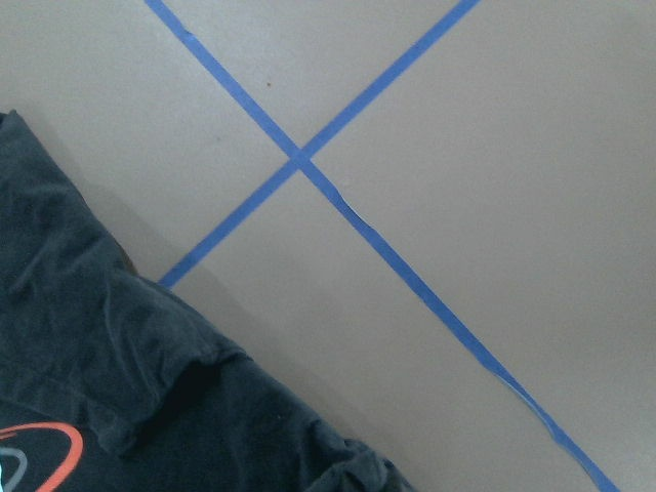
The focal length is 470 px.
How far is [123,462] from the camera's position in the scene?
320mm

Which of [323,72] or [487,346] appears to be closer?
[487,346]

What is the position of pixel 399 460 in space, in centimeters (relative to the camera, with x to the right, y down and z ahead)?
(4.7, 14.4, 31.5)

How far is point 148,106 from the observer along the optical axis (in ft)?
1.16

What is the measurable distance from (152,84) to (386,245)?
212 millimetres

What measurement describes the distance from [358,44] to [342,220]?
13.3 centimetres

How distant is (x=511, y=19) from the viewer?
0.35 meters

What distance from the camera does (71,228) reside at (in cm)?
32.8

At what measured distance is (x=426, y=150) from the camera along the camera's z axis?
0.34m

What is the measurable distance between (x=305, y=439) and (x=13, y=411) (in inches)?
8.14

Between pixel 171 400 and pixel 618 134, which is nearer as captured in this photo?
pixel 171 400

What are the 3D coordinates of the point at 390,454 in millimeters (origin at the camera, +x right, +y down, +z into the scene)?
(41, 140, 316)

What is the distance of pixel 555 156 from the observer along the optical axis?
337 mm

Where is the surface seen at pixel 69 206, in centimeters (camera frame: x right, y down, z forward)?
(-18.2, -2.7, 33.1)

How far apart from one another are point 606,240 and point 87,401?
375 mm

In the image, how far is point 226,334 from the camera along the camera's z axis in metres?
0.33

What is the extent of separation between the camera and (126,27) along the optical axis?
0.36m

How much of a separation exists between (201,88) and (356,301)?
7.66 inches

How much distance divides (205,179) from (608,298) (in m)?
0.29

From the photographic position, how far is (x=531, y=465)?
31.2cm

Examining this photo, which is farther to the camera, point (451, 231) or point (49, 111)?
point (49, 111)
